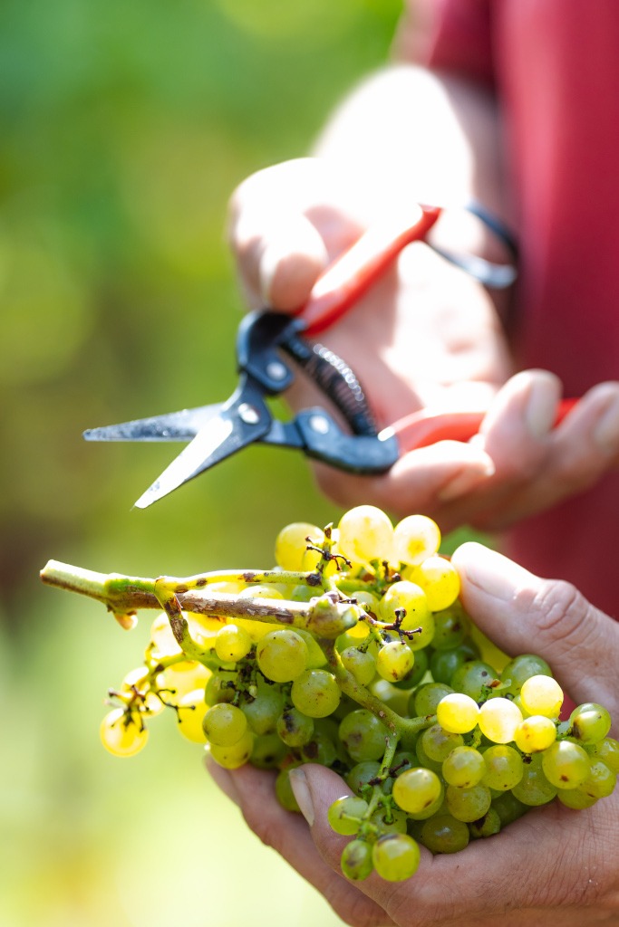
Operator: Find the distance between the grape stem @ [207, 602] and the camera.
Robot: 36.7 cm.
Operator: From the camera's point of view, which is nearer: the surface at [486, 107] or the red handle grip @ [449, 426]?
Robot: The red handle grip @ [449, 426].
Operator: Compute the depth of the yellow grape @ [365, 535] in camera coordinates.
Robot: 38.5 cm.
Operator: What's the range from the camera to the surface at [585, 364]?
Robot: 55.4 cm.
